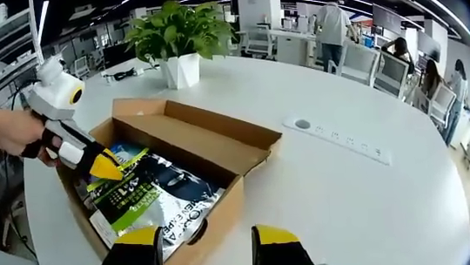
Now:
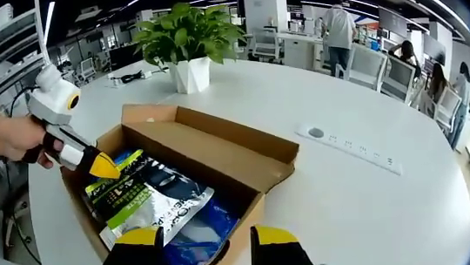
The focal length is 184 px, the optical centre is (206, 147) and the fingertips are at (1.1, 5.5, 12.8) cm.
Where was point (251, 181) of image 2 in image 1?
[230, 166]
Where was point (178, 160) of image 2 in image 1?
[164, 148]
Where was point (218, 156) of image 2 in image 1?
[204, 146]
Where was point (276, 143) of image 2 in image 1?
[259, 132]
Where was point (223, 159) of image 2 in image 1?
[209, 148]
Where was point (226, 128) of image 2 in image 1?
[213, 120]
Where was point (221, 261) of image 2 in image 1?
[200, 240]
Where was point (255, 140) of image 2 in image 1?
[239, 131]
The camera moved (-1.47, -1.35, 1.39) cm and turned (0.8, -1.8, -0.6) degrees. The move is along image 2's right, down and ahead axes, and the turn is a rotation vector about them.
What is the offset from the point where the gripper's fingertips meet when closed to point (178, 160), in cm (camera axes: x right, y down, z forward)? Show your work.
Match in image 1: (164, 148)
Lens distortion: small
Corrected for the turn = (164, 148) rotated by (-0.8, 1.8, 0.6) degrees = (170, 150)
Parallax in y = 150 − 160 = -10 px
Pixels from centre = 150 − 147 = 3 px
Depth = (focal length × move down − pixels from centre × move ahead) ÷ parallax = (184 × (-1.35) − 3 × 1.39) ÷ (-10) = (-248.4 − 4.17) ÷ (-10) = -252.57 ÷ (-10) = 25.3 cm
Right of the camera = (x − centre x) × depth ÷ focal length = (178 − 206) × 25.3 ÷ 184 = -3.9 cm
Down from the camera = (y − centre y) × depth ÷ focal length = (160 − 147) × 25.3 ÷ 184 = 1.8 cm
Offset = (right, down, depth) − fingertips = (-3.9, 1.8, 25.3) − (1.1, 5.5, 12.8) = (-5.0, -3.7, 12.5) cm
Would closing now pinch that exact spot? no
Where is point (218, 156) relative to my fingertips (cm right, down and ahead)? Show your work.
Match in image 1: (204, 146)
Lens distortion: small
Corrected for the turn = (204, 146) rotated by (-0.8, 1.8, 0.6) degrees = (210, 149)
Parallax in x = 210 − 218 = -8 px, too small to triangulate
Depth by eye ≈ 26.3 cm
Right of the camera = (x − centre x) × depth ÷ focal length = (218 − 206) × 26.3 ÷ 184 = 1.7 cm
Down from the camera = (y − centre y) × depth ÷ focal length = (156 − 147) × 26.3 ÷ 184 = 1.3 cm
Offset = (right, down, depth) − fingertips = (1.7, 1.3, 26.3) − (1.1, 5.5, 12.8) = (0.6, -4.2, 13.5) cm
Would closing now pinch that exact spot? no
